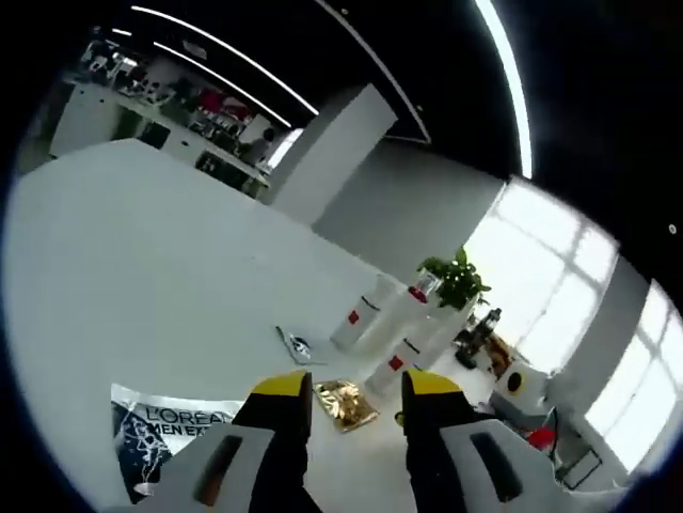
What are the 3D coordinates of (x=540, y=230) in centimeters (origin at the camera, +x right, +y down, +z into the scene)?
(204.7, -42.5, 179.3)

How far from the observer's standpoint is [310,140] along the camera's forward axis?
7.719 ft

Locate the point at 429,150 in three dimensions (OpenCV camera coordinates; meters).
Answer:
(1.168, -1.789, 2.918)

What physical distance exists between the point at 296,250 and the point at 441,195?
2.665 meters

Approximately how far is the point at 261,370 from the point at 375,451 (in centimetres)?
11.2

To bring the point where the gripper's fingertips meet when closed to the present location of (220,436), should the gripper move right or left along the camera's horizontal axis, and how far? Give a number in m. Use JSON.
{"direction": "left", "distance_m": 0.039}

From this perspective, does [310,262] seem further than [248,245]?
Yes

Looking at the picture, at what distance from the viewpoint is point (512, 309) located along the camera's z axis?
1.808 metres

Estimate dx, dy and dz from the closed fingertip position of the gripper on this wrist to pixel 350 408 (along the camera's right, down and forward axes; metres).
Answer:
(0.002, 0.071, 0.047)

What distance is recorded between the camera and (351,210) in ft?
11.202

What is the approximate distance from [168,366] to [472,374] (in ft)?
2.609

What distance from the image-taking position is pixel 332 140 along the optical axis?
2.389 m

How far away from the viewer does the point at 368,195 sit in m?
3.307

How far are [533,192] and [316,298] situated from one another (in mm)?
2850

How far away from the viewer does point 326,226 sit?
362.3 cm

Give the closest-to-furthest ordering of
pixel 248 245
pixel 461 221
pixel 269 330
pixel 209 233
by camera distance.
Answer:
1. pixel 269 330
2. pixel 209 233
3. pixel 248 245
4. pixel 461 221

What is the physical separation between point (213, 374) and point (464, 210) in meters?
2.797

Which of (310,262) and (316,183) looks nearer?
(310,262)

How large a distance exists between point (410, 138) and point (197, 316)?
387.1 centimetres

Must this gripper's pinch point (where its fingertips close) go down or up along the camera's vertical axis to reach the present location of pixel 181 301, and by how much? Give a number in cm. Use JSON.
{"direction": "up", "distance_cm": 2.6}

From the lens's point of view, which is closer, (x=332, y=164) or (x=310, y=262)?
(x=310, y=262)

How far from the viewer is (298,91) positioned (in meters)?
3.384

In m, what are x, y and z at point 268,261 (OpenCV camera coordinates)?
(-0.121, -0.012, 0.313)

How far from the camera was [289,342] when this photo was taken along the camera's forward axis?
0.198 metres

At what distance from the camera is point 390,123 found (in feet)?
8.434

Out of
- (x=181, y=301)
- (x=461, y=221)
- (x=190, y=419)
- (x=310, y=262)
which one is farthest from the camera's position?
(x=461, y=221)

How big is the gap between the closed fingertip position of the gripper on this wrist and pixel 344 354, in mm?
131
